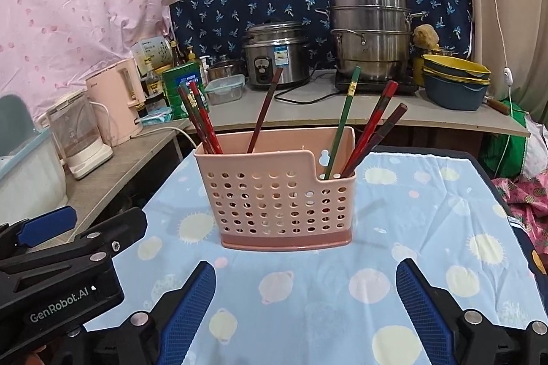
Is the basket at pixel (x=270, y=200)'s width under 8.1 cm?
no
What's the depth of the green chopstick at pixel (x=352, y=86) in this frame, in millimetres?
293 mm
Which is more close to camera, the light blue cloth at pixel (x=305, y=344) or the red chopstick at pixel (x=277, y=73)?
the light blue cloth
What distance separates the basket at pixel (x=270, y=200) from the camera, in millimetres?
303 mm
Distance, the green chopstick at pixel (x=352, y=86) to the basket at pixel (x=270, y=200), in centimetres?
16.8 cm
